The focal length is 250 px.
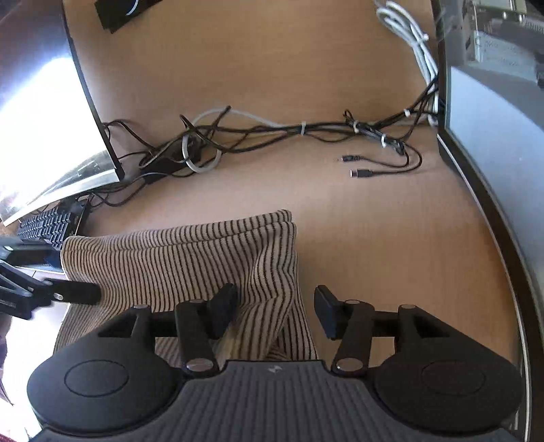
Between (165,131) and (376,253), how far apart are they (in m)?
0.42

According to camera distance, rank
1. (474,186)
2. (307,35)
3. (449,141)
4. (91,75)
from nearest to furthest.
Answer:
(474,186) < (449,141) < (307,35) < (91,75)

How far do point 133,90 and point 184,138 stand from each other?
7.56 inches

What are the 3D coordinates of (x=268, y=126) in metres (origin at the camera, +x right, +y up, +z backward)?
(-0.011, 0.149, -0.369)

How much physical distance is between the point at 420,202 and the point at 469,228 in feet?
0.20

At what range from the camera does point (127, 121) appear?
0.43m

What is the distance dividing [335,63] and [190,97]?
9.44 inches

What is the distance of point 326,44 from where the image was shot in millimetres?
282

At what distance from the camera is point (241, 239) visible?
0.464 ft

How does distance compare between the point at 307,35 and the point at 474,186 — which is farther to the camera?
the point at 307,35

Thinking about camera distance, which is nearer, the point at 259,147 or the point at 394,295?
the point at 394,295

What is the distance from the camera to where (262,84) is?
343 millimetres

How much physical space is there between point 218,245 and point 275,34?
31.4cm

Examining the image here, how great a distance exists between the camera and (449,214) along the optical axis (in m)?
0.21

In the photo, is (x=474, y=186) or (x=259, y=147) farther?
(x=259, y=147)

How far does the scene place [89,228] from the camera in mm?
380

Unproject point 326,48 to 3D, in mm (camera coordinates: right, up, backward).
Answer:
(71, 245, -287)

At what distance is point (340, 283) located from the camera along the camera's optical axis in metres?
0.20

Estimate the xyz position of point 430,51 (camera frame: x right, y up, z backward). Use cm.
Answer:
(20.3, 22.7, -22.9)

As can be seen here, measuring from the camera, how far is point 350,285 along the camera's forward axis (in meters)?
0.20

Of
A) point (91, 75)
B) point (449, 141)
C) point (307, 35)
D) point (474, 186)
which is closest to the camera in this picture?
point (474, 186)

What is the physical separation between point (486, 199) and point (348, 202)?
0.474ft

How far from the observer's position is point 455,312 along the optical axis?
0.491ft
